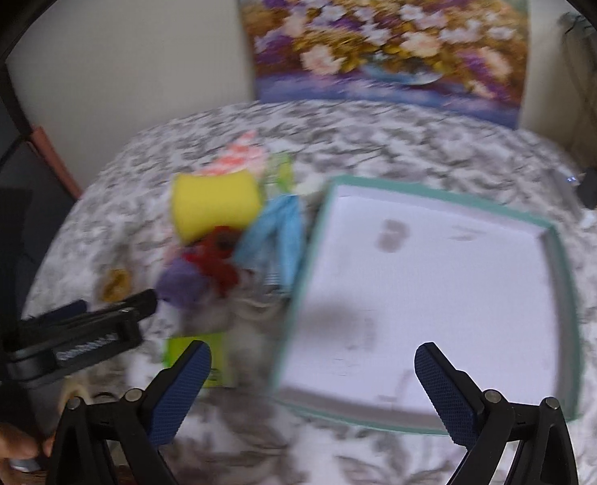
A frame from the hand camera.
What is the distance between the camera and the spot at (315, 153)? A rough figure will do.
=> 35 cm
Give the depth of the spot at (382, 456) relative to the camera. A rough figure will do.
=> 13 cm
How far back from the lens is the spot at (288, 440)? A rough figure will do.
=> 15 cm
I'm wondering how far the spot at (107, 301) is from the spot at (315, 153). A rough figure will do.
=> 35 cm
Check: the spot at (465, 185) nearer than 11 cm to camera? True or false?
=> false
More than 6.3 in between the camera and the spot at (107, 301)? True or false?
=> true
